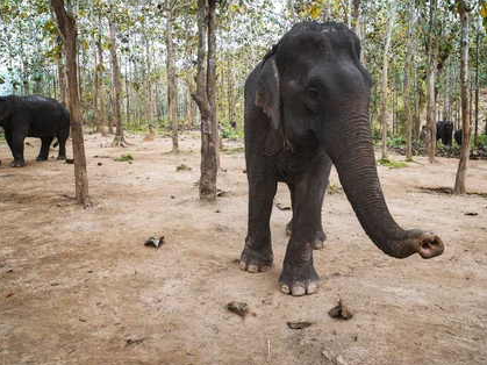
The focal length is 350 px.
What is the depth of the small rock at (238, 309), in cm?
297.3
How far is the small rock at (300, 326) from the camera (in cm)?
276.4
